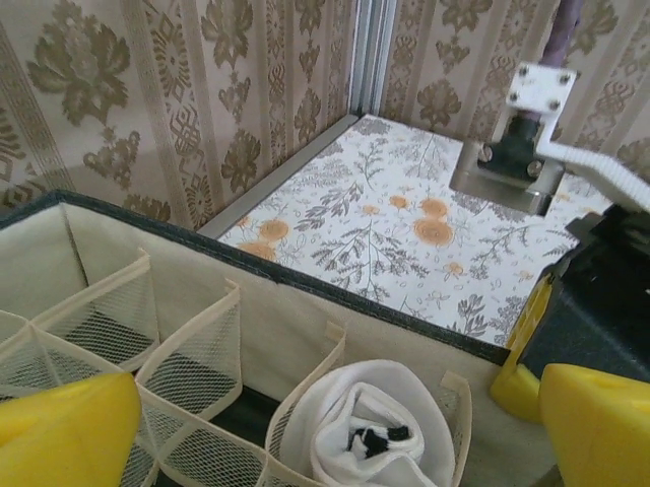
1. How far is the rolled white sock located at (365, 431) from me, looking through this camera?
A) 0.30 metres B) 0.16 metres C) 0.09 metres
B
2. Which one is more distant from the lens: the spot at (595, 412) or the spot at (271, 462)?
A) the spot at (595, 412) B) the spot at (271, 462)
B
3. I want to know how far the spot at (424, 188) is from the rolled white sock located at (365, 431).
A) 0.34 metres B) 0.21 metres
A
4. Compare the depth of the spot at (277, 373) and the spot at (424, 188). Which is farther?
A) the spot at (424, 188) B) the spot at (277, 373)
A
